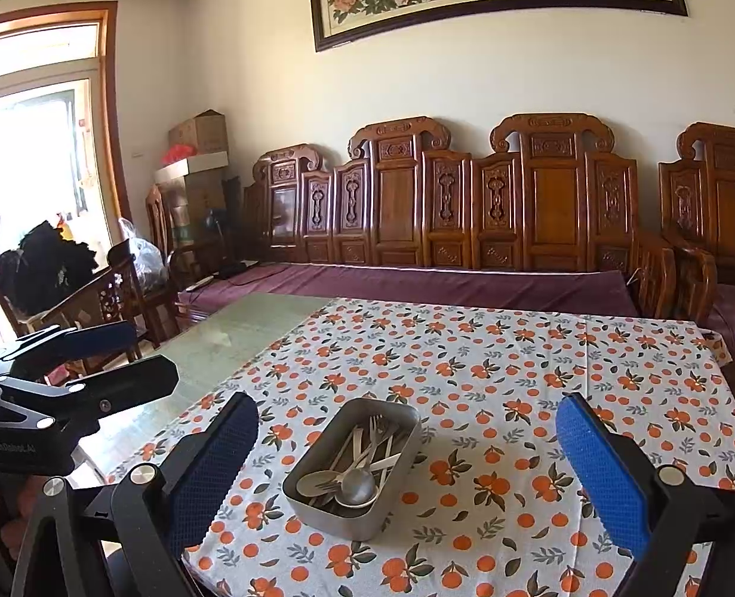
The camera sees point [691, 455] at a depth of 33.2 cm.
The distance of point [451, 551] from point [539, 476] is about 15.8 cm.
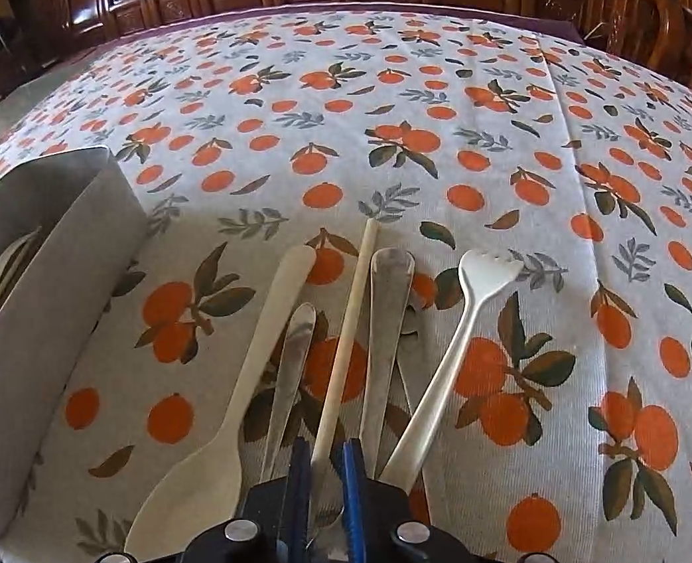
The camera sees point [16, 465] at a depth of 12.2 cm.
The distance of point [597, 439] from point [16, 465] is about 24.4 cm.
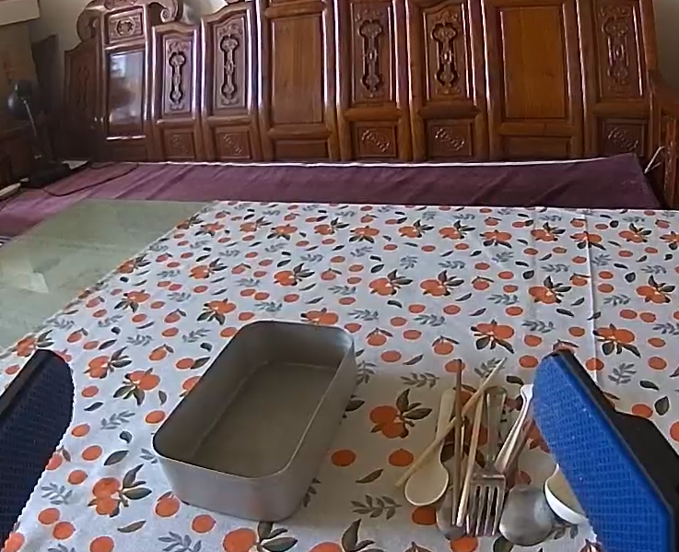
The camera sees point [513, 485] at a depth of 41.8 cm.
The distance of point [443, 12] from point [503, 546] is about 144.0 cm.
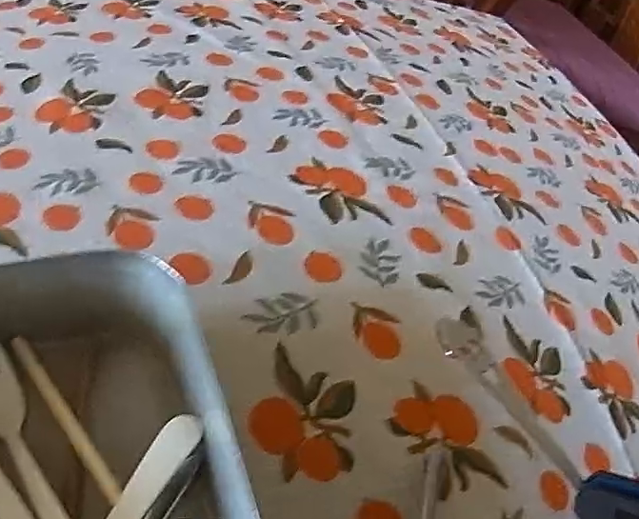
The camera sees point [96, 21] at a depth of 45.3 cm.
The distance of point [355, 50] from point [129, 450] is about 42.0 cm.
